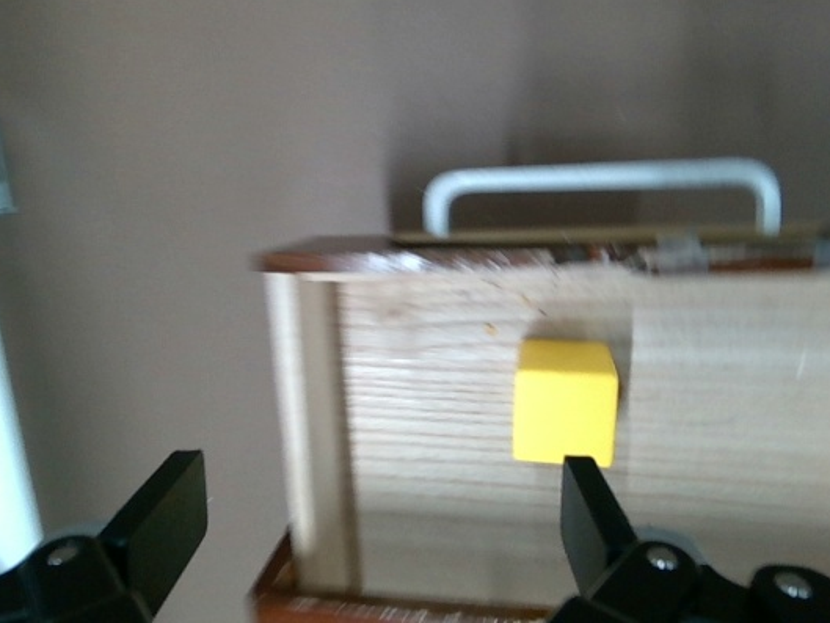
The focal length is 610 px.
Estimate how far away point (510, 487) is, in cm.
36.3
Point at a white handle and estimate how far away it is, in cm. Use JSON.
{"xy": [714, 171], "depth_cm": 28.5}
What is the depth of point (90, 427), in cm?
55.6
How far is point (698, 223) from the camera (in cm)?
41.7
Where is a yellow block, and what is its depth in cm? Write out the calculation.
Location: (568, 378)
Edges: (562, 461), (569, 340)
Apparent size = √((569 - 562)² + (461 - 340)²) = 121 px
Physical size ≈ 6.3 cm
Depth = focal length · physical size / apparent size = 610 · 6.3 / 121 = 31.8 cm
